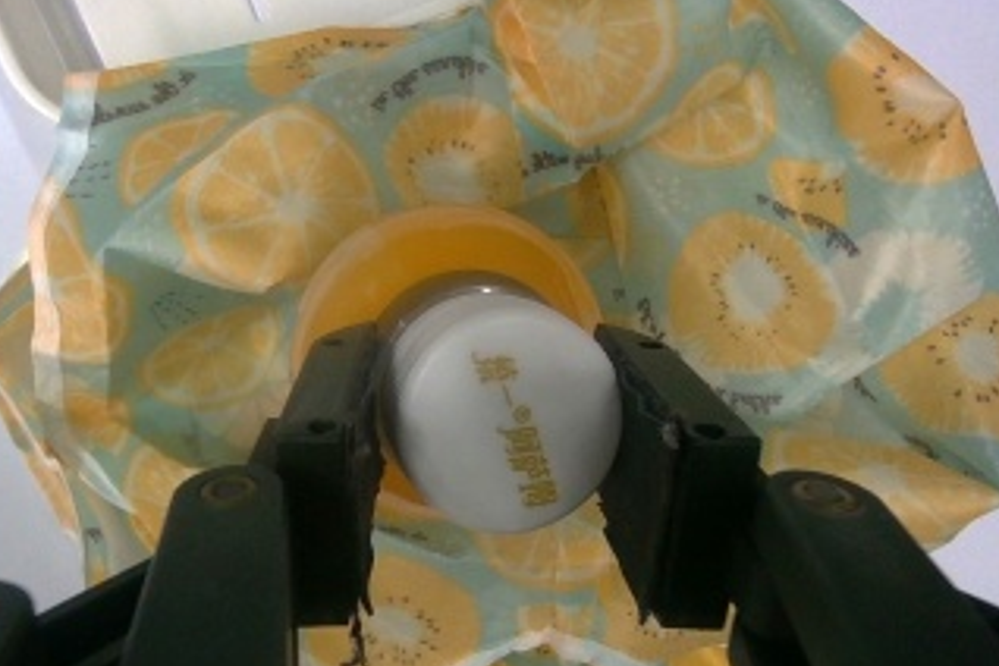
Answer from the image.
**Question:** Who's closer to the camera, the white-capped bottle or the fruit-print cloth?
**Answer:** The white-capped bottle.

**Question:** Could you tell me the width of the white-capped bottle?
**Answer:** Approximately 1.2in.

